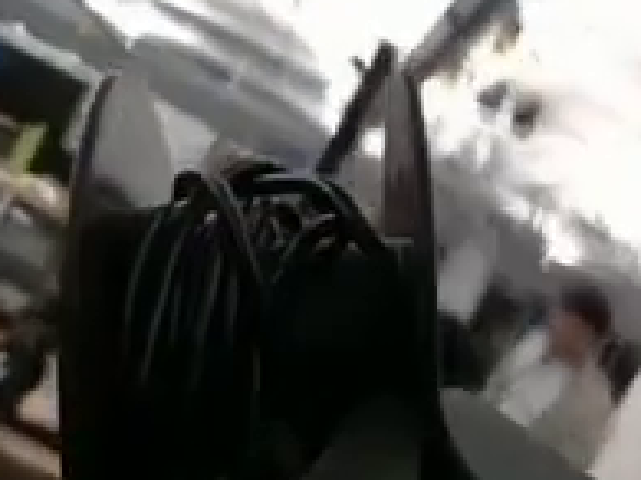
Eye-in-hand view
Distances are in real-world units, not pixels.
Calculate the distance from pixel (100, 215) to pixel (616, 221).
Roughly 554.7 centimeters in a straight line.
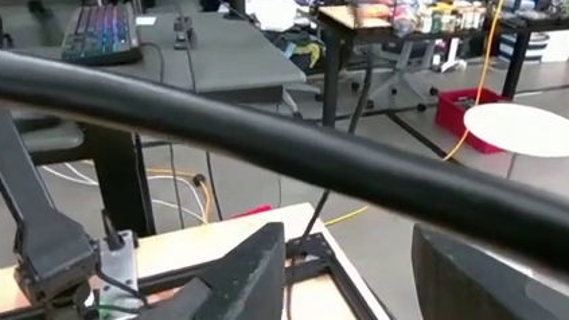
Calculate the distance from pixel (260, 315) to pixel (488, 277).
Roughly 4.0 centimeters in a straight line.
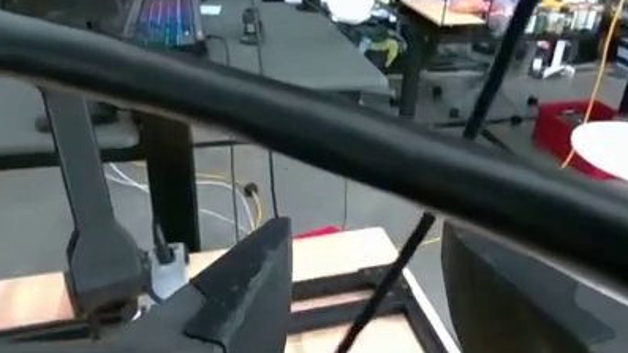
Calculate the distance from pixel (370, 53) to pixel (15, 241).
Roughly 199.5 centimeters in a straight line.
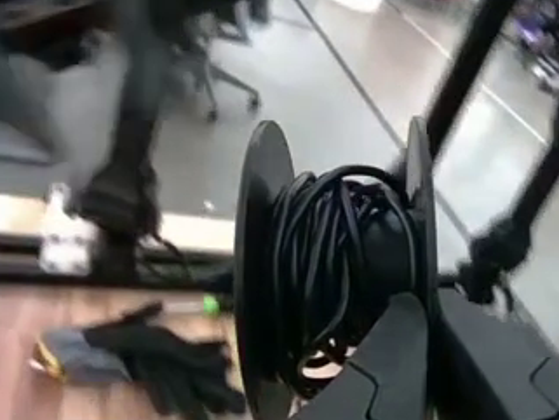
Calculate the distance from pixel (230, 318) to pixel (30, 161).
Roughly 186.8 centimeters in a straight line.
